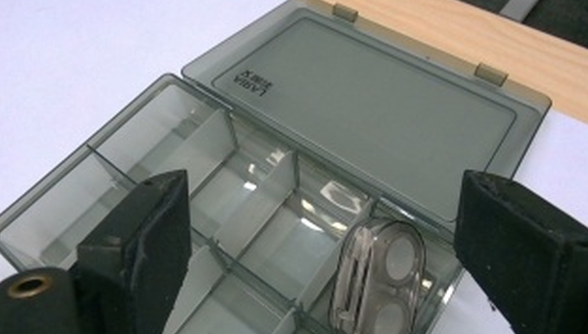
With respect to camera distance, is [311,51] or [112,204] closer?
[112,204]

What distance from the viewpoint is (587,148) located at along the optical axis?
0.250m

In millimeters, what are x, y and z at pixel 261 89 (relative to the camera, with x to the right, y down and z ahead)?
(-22, -51, 270)

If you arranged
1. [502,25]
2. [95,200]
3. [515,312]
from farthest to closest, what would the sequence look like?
[502,25] > [95,200] > [515,312]

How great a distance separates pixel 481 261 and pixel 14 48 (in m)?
0.376

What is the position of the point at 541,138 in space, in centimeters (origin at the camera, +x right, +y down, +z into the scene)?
(15.4, -1.8, 25.5)

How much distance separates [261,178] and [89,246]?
0.188 metres

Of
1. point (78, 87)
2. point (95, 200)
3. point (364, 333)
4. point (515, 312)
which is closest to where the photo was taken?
point (515, 312)

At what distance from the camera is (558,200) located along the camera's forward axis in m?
0.234

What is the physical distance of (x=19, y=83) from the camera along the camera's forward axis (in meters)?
0.306

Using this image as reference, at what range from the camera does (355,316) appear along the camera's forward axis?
173 mm

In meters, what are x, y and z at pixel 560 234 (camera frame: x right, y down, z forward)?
(0.045, 0.011, 0.069)

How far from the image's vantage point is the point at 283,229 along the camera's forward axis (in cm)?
23.3

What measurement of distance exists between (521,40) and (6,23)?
1.405ft

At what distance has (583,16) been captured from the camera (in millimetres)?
1141

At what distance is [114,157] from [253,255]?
3.94 inches

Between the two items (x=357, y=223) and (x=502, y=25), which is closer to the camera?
(x=357, y=223)

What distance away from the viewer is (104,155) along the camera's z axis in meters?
0.232

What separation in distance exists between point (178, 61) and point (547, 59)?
0.286 meters

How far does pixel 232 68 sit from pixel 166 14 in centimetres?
10.8

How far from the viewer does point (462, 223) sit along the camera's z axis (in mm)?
98

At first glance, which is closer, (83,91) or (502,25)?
(83,91)

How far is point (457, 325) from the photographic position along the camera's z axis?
20.3 centimetres
